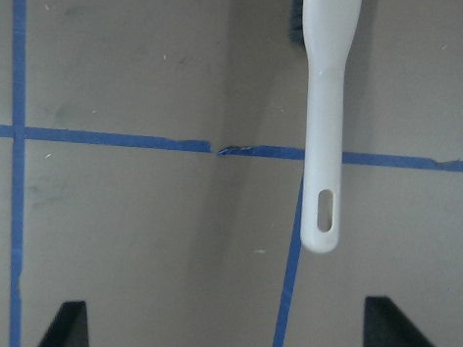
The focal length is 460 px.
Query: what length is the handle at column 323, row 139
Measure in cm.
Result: around 12 centimeters
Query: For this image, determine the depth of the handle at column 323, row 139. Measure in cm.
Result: around 31 centimeters
